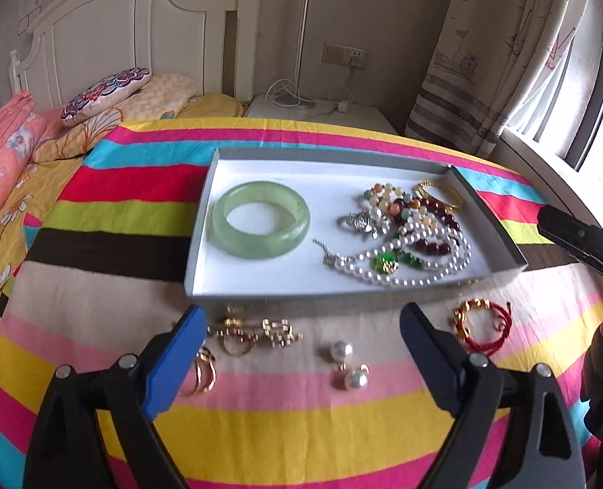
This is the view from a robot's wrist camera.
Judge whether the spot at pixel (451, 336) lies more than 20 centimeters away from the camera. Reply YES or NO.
NO

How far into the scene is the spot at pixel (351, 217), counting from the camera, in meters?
0.22

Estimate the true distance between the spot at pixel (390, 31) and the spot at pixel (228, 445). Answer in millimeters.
1178

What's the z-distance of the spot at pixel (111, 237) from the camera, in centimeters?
19

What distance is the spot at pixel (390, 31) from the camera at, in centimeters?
72

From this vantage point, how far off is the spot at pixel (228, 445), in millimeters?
107

